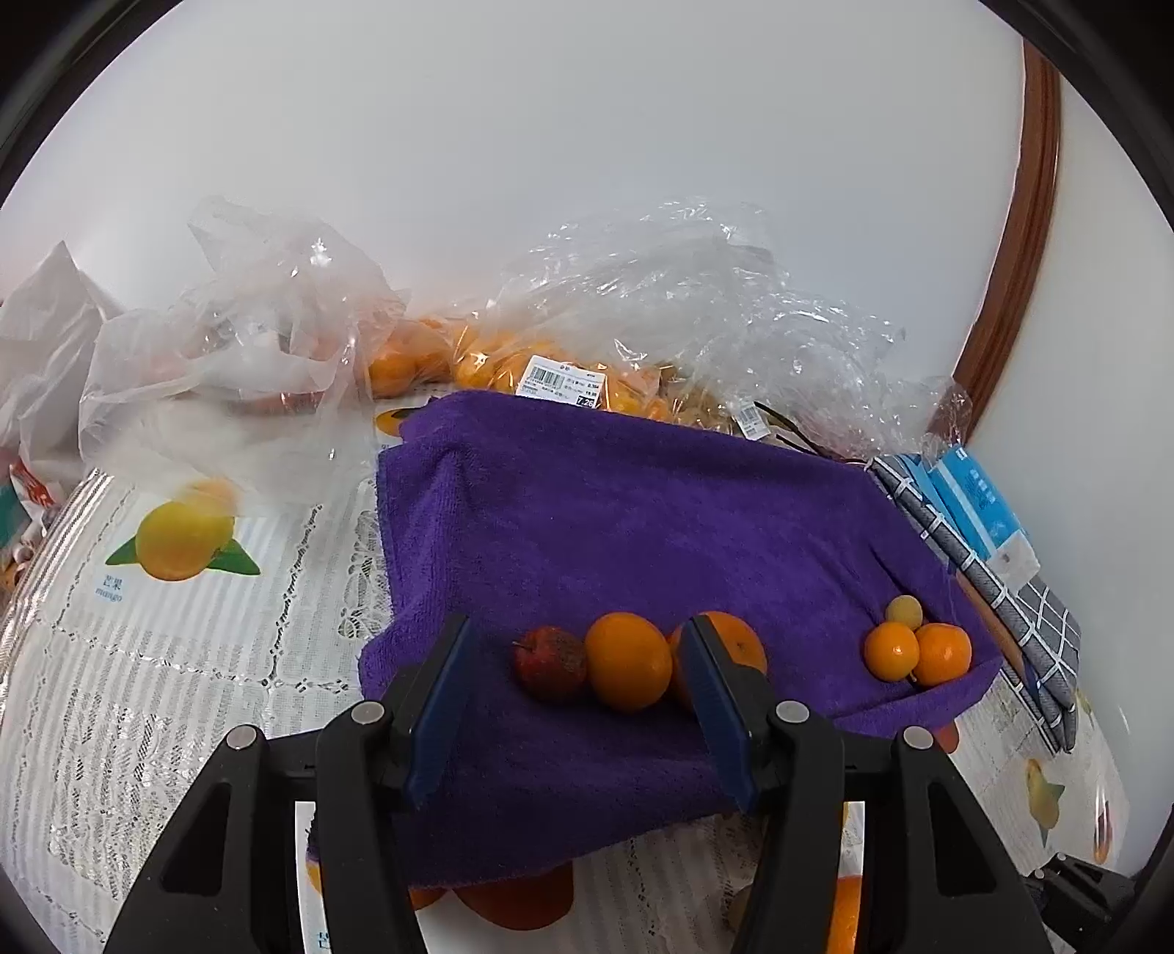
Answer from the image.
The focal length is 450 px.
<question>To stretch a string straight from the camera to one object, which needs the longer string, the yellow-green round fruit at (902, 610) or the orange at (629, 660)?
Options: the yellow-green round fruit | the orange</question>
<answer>the yellow-green round fruit</answer>
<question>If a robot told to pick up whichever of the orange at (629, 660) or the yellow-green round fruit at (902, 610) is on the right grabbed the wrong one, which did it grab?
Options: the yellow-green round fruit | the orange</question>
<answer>the orange</answer>
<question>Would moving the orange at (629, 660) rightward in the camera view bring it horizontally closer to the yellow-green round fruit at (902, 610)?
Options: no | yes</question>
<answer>yes</answer>
